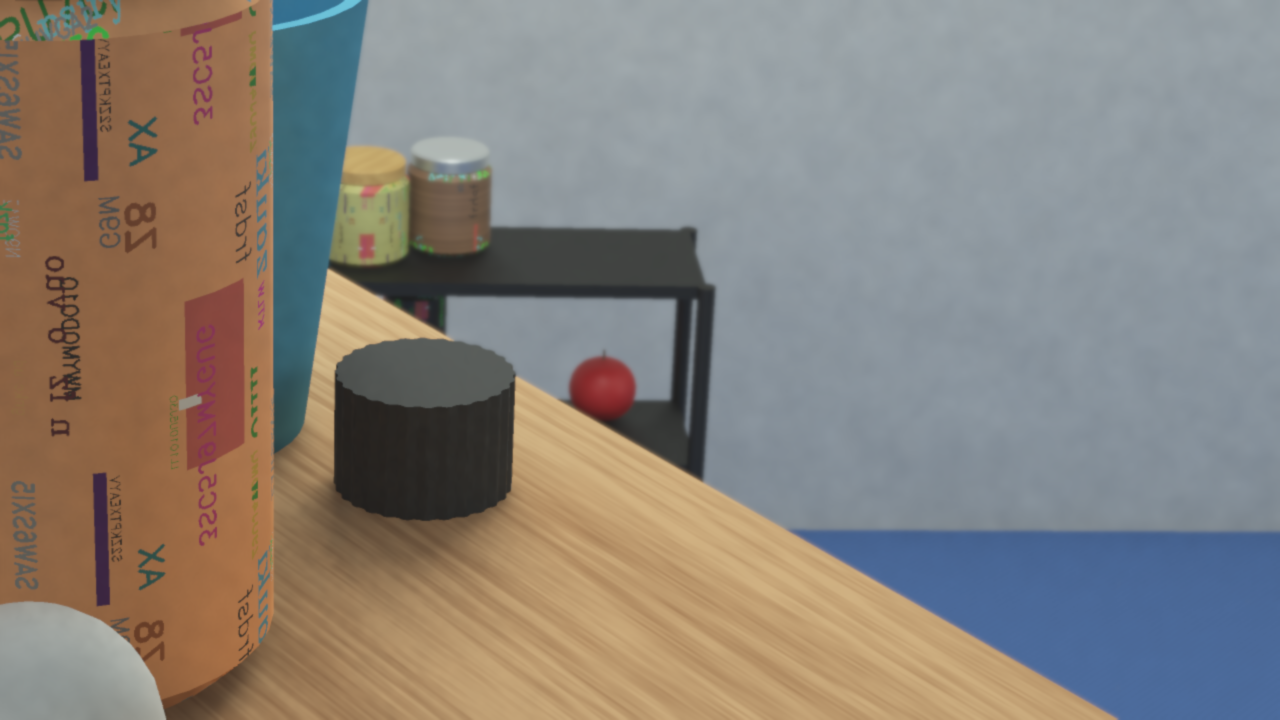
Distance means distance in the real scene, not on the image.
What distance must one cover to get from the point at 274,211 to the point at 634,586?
104mm

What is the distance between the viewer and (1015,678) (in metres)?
0.507

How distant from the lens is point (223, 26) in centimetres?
43.9

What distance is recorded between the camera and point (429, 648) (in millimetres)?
507

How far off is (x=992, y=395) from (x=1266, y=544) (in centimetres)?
45.3

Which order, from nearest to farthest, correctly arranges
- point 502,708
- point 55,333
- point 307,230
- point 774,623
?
point 55,333
point 502,708
point 774,623
point 307,230

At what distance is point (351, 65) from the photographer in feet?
1.829

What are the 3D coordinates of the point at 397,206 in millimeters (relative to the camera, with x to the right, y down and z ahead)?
(-225, -143, 2550)

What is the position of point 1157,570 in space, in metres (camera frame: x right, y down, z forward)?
(0.705, 0.287, 3.742)

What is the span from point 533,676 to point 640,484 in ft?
0.284

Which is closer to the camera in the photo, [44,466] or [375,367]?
[44,466]

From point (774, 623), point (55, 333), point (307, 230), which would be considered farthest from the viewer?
point (307, 230)

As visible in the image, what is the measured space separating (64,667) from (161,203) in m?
0.076

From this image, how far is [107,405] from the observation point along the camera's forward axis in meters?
0.447

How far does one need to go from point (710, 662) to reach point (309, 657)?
74 millimetres

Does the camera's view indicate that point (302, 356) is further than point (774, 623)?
Yes

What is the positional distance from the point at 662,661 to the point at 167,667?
0.092m

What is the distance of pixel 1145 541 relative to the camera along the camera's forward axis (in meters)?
3.825

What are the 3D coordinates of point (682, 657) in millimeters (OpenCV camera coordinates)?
(8, 55, 508)

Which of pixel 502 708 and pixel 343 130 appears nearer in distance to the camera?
pixel 502 708

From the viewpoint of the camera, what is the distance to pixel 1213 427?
3.803 m

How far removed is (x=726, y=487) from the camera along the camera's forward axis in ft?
12.367

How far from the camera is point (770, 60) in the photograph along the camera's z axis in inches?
139.34
